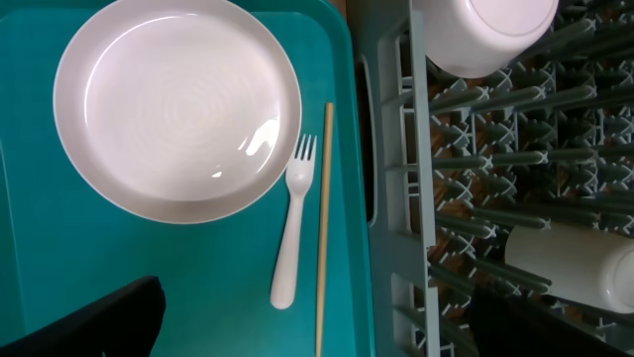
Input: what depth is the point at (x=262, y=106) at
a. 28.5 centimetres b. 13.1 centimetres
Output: a.
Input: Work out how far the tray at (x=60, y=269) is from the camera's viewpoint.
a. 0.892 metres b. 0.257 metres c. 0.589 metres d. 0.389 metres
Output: b.
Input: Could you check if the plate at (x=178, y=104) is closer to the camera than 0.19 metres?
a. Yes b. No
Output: b.
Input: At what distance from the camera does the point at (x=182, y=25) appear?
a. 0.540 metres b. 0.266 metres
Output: b.
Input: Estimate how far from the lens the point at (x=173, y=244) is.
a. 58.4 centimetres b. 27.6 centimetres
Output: b.
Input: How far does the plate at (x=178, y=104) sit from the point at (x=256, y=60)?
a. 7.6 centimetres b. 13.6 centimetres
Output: a.
